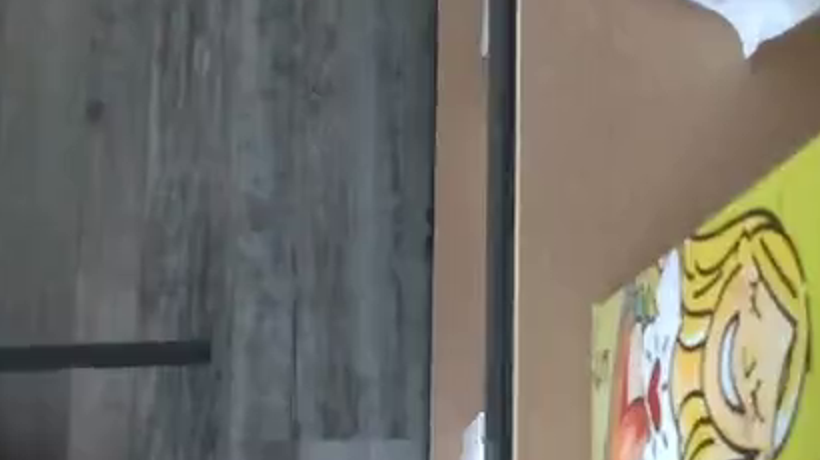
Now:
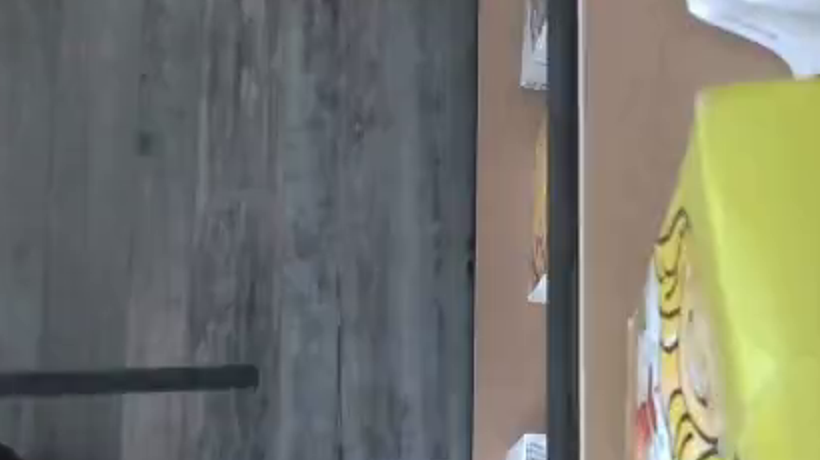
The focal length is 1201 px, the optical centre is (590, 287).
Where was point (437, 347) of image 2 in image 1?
[395, 322]
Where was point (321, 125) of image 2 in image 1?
[276, 94]
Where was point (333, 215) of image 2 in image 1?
[288, 186]
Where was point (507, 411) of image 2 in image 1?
[463, 386]
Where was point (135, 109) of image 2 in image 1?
[83, 76]
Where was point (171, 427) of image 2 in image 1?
[121, 403]
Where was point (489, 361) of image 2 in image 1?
[447, 336]
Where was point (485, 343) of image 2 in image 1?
[443, 318]
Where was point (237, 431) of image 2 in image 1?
[189, 407]
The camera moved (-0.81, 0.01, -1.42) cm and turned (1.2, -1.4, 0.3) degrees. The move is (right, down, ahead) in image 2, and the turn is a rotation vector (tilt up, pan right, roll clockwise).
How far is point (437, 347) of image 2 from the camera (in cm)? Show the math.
In image 1: (395, 322)
Lens distortion: small
With the camera's turn undone = (395, 322) rotated by (-1.2, 1.4, -0.3) degrees = (425, 348)
Disparity in x = 425 - 437 = -12 px
Pixels from centre = 425 - 590 = -165 px
Depth = (focal length * move right - pixels from centre * move ahead) / disparity = (1201 * (-0.81) - (-165) * (-1.42)) / (-12) = (-972.81 - 234.3) / (-12) = -1207.11 / (-12) = 100.6 cm
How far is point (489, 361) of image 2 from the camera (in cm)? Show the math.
In image 1: (447, 336)
Lens distortion: small
With the camera's turn undone = (447, 336) rotated by (-1.2, 1.4, -0.3) degrees = (477, 362)
Disparity in x = 477 - 489 = -12 px
Pixels from centre = 477 - 590 = -113 px
Depth = (focal length * move right - pixels from centre * move ahead) / disparity = (1201 * (-0.81) - (-113) * (-1.42)) / (-12) = (-972.81 - 160.46) / (-12) = -1133.27 / (-12) = 94.4 cm
